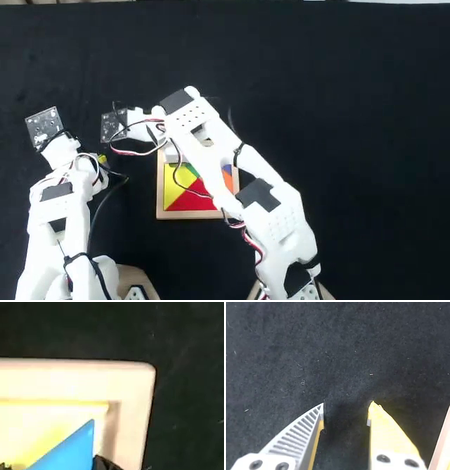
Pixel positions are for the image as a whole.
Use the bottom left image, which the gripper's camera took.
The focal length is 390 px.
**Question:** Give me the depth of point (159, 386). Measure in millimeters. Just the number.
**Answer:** 145

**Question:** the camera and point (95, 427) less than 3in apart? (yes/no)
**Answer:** no

